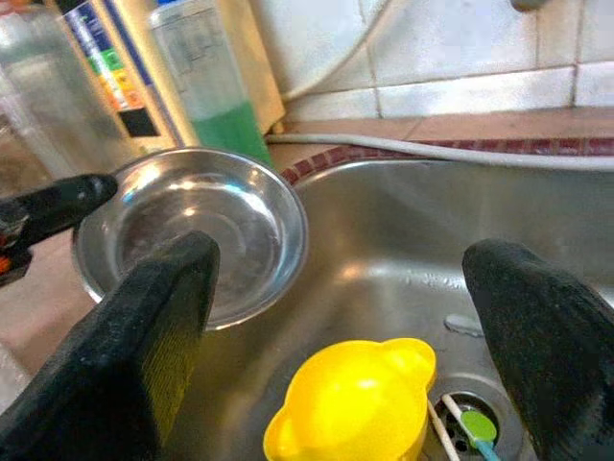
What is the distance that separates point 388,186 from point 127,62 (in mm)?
278

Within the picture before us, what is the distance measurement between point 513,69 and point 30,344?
1.499 feet

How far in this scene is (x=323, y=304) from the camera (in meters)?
0.421

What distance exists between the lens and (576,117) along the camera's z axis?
324 millimetres

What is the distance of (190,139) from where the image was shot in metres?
0.382

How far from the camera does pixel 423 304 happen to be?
0.398m

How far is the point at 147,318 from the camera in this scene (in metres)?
0.062

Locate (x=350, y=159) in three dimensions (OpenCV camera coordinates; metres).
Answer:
(0.045, -0.067, 0.398)

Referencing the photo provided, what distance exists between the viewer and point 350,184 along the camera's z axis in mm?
402

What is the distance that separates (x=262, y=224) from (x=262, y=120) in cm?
19.9

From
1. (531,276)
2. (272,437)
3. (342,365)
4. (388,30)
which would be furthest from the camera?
(388,30)

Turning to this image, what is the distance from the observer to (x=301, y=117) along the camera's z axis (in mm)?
514

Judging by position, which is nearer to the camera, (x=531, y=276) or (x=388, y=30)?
(x=531, y=276)

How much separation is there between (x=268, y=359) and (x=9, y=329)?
8.49 inches

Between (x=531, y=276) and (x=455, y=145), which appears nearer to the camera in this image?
(x=531, y=276)

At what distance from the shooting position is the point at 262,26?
0.471 meters

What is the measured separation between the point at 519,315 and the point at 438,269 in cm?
34.5

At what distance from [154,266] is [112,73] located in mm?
390

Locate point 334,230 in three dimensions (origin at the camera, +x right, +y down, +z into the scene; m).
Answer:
(0.029, 0.007, 0.421)

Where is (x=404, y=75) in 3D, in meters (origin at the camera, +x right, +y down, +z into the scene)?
(0.103, -0.159, 0.408)

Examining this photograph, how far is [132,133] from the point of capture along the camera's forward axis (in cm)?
43.3

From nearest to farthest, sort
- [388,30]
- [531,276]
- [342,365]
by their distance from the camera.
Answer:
1. [531,276]
2. [342,365]
3. [388,30]

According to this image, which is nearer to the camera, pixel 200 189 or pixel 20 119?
pixel 200 189
